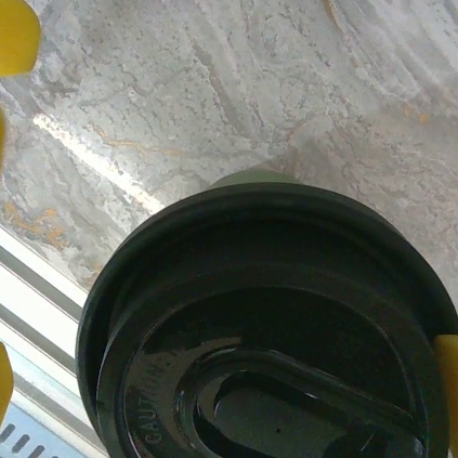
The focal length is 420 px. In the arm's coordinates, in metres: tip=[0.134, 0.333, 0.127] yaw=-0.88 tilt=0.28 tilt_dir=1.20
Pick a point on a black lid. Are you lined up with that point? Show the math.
Black lid: at (264, 319)
Spot straight below the gripper: (219, 358)
Error right in the image ≈ 0.010 m
Error up in the image ≈ 0.015 m
Image right, in the arm's axes = (cos(yaw), sin(yaw)) = (cos(-0.88), sin(-0.88)) = (0.637, -0.771)
Image up, in the arm's axes = (-sin(yaw), cos(yaw)) = (0.771, 0.637)
Move = error right × image right + error up × image up = 0.010 × (0.637, -0.771) + 0.015 × (0.771, 0.637) = (0.018, 0.002) m
Goal = tip + move = (0.134, 0.333) + (0.018, 0.002) = (0.152, 0.335) m
Distance to move = √(0.018² + 0.002²) = 0.018 m
Lined up (within 0.02 m)? 0.018 < 0.02, so yes
